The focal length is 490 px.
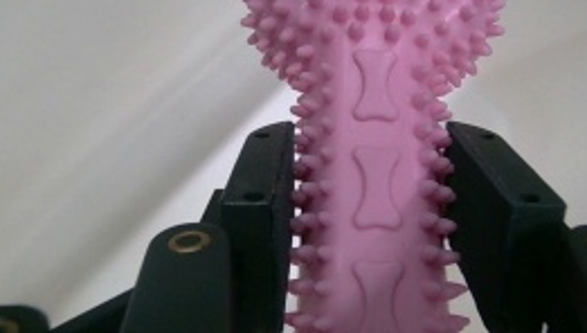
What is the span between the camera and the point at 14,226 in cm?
21.7

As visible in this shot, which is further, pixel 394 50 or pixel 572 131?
pixel 572 131

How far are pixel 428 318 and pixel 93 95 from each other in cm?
18.0

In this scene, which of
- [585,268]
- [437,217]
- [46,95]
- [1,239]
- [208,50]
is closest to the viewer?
[585,268]

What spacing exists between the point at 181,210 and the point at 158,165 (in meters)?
0.025

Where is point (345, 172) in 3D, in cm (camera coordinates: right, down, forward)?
(0.9, 0.1, 8.3)

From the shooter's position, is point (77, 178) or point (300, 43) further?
point (77, 178)

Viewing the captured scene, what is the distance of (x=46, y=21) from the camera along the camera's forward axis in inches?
6.60

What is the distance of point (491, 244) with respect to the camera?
7.6 cm

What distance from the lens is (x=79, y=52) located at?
7.44 inches

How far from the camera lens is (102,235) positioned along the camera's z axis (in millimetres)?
228

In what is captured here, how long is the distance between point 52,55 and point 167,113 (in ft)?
0.233

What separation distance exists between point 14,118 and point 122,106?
5.2cm

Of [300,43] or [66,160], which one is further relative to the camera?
[66,160]

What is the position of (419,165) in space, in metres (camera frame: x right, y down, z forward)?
(0.022, 0.000, 0.084)

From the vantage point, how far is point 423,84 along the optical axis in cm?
8.9

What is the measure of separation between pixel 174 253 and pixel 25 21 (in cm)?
13.3

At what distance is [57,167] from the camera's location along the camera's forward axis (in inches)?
8.72

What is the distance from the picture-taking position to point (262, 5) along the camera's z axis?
0.320ft

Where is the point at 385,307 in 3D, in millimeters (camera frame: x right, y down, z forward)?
(14, 21, 75)

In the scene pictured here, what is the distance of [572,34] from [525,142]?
0.061 metres

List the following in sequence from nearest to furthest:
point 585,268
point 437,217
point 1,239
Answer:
1. point 585,268
2. point 437,217
3. point 1,239

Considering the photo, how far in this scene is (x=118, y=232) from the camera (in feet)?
0.750
